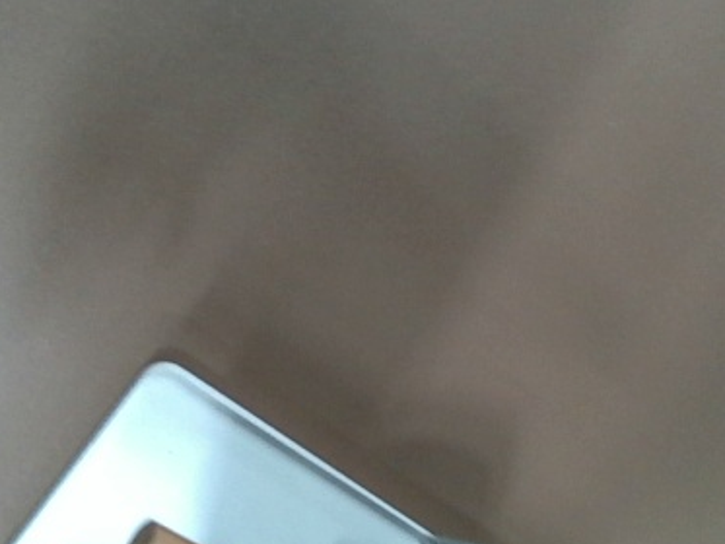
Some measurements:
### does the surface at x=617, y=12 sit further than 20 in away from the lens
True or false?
false

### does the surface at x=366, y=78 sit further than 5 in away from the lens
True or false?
true

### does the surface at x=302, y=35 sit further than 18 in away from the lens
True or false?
false

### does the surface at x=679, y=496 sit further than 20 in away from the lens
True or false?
false

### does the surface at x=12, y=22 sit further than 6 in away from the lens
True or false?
true

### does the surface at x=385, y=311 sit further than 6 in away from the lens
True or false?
true

